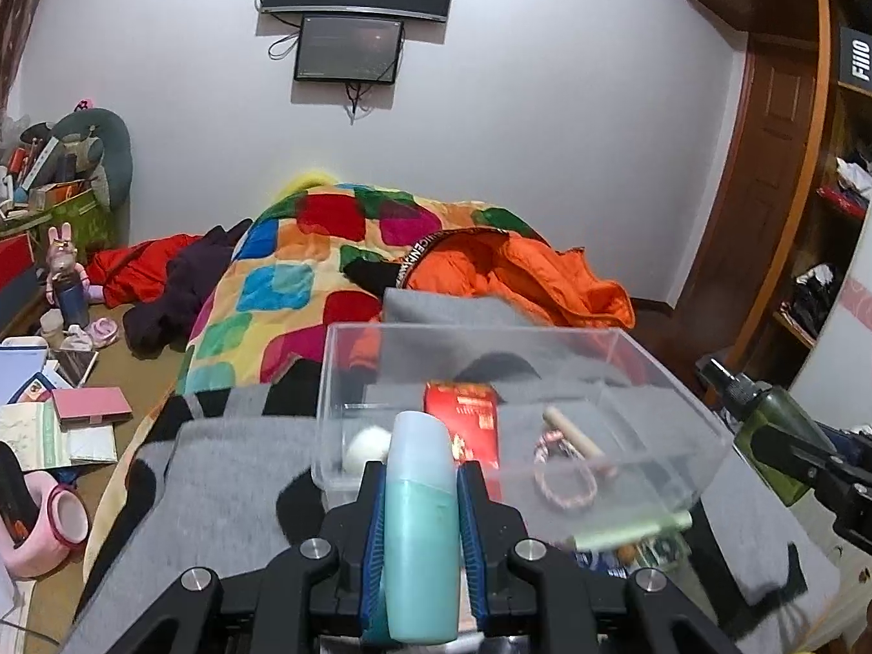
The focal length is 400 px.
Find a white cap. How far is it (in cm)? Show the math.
Position in the image: (419, 450)
Endpoints: (390, 445), (451, 455)
Size in the image = √((451 − 390)² + (455 − 445)²) = 62 px
True size ≈ 1.9 cm
Distance from the camera = focal length × true size / size in the image = 400 × 1.9 / 62 = 12.3 cm
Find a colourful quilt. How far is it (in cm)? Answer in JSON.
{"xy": [272, 307], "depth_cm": 59.7}
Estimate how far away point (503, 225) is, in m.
0.939
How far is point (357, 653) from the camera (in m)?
0.156
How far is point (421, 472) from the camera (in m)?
0.109
